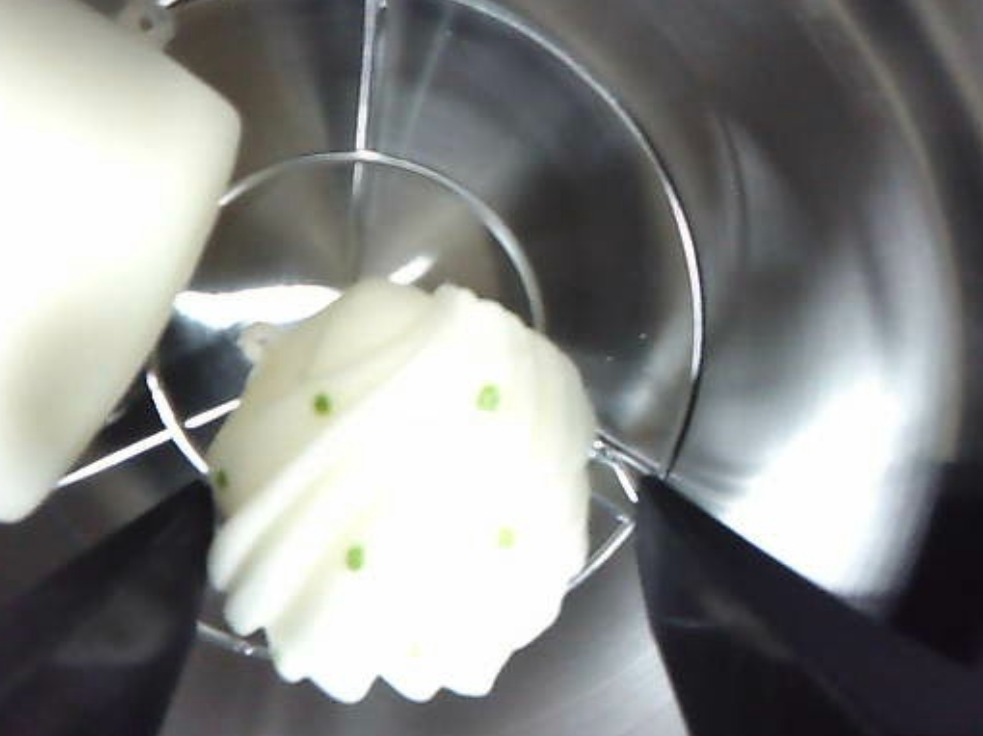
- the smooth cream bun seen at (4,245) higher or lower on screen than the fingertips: higher
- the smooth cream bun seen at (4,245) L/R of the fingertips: left
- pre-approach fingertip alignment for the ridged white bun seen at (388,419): 0.5 cm left, then 2.3 cm up
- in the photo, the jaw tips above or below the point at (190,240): below
